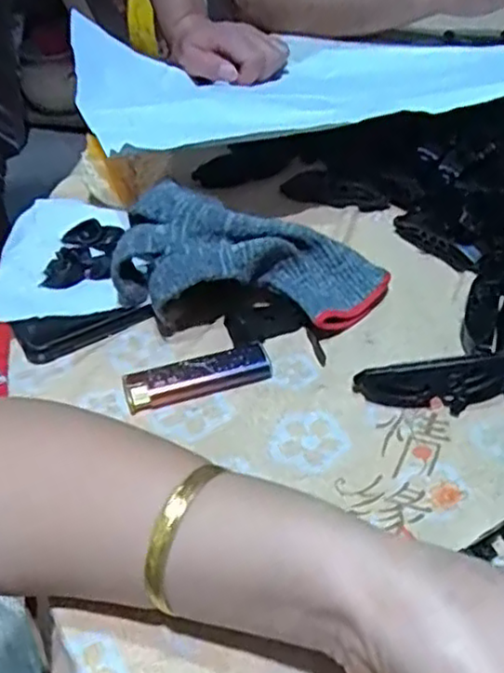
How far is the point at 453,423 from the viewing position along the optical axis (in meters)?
0.365

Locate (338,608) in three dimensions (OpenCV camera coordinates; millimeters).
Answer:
(26, 83, 212)

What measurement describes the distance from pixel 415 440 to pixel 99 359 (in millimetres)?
183

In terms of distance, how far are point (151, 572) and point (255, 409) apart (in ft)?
0.447

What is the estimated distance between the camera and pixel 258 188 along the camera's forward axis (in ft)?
1.806

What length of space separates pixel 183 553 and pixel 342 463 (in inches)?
5.00

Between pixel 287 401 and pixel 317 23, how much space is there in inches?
21.15

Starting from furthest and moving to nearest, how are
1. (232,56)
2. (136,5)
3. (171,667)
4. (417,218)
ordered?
1. (136,5)
2. (232,56)
3. (417,218)
4. (171,667)

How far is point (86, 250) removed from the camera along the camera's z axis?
18.12 inches

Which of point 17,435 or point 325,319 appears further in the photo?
point 325,319

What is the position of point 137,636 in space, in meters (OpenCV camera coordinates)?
(-0.047, 0.121, 0.283)

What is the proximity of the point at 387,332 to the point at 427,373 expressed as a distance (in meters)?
0.057

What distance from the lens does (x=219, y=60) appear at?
67.2 cm

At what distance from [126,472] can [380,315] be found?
0.694 ft

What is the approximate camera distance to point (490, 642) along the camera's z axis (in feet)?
0.605

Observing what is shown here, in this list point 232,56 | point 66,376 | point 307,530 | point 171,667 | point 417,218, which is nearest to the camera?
point 307,530

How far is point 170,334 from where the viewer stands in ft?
1.389

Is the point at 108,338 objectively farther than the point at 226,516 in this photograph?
Yes

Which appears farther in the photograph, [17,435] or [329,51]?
[329,51]

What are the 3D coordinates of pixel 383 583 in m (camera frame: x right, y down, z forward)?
(0.039, 0.073, 0.205)

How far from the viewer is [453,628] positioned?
0.188m

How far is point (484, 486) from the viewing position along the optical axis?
1.089 ft

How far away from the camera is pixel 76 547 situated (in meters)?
0.269
